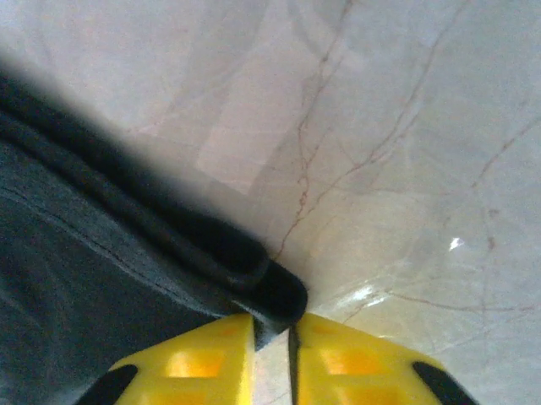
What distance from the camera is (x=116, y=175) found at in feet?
0.279

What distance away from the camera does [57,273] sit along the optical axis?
0.112 meters

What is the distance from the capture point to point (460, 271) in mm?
66

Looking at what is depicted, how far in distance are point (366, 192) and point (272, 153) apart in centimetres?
2.0

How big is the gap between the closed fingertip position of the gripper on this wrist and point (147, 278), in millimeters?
38

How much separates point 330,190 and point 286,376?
0.073 meters

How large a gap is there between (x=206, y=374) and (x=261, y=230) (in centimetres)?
3.4

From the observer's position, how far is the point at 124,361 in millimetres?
65

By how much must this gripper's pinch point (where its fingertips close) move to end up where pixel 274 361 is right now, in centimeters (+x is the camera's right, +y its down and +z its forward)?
(0.1, 1.6, 1.3)

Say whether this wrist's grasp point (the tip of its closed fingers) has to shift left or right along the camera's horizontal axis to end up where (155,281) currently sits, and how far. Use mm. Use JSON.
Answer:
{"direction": "left", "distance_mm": 33}

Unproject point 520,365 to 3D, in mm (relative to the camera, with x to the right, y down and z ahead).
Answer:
(57, 36, 74)

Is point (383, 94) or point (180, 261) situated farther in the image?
point (180, 261)

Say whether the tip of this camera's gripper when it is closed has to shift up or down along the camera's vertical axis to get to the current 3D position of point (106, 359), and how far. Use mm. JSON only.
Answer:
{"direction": "down", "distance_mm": 26}

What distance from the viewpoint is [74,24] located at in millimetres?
66

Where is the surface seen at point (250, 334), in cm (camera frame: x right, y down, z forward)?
(-0.4, 3.0, 7.6)

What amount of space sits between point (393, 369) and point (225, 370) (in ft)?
0.101

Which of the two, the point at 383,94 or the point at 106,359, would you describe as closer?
the point at 383,94

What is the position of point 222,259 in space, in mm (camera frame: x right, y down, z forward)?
(-12, 15, 88)

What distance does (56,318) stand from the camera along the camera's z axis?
12.5 cm

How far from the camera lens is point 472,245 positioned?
62mm

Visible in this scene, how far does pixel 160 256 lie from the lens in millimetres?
87

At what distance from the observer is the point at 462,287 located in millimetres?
68

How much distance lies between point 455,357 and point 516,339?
1.4 centimetres

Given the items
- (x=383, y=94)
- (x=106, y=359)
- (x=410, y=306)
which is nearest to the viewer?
(x=383, y=94)

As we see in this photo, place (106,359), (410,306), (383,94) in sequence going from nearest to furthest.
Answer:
(383,94) → (410,306) → (106,359)

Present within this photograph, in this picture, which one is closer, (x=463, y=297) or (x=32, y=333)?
(x=463, y=297)

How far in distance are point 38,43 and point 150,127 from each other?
0.030m
